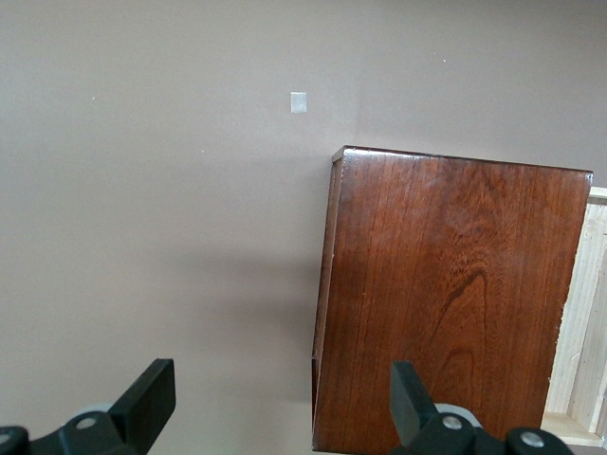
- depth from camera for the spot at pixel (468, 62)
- Roughly 0.553 meters from the viewpoint.
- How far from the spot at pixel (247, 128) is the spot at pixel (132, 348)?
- Estimated: 0.414 meters.
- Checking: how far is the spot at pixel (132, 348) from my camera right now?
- 0.619 meters or so.
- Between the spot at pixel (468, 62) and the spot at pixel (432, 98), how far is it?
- Somewhere around 0.075 meters.
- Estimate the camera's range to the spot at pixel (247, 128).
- About 0.567 meters.
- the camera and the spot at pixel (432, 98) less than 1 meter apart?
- yes
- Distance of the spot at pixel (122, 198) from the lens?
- The camera is 0.583 meters from the spot at pixel (122, 198).
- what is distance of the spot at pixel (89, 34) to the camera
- Close to 0.546 meters.
